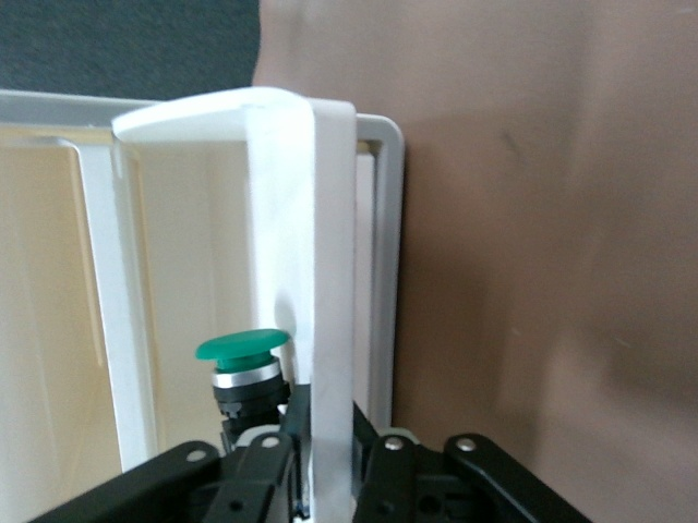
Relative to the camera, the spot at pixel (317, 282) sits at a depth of 4.2 in.
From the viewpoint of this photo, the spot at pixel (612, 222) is 5.3 in away.
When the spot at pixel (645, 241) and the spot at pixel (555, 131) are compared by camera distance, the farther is the spot at pixel (555, 131).
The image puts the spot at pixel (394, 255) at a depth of 10.0 in.
